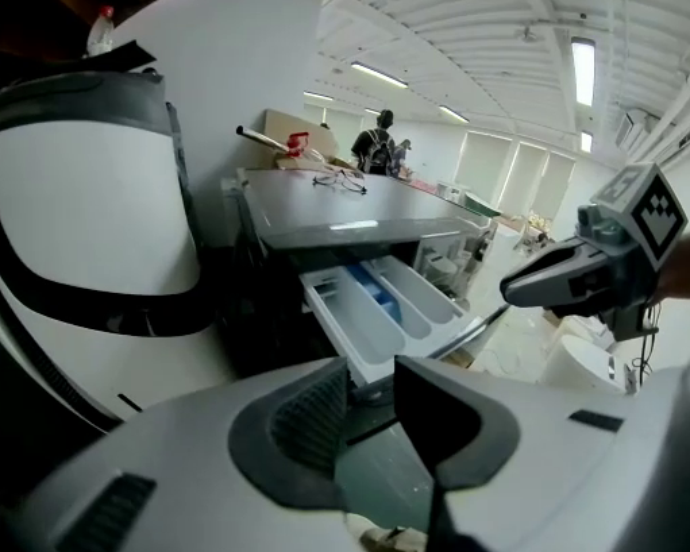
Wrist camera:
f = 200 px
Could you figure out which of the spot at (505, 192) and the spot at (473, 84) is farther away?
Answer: spot at (505, 192)
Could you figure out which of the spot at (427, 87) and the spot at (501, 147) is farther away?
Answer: spot at (501, 147)
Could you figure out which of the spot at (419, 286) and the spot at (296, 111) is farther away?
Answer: spot at (296, 111)
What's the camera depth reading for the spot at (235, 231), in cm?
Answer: 108
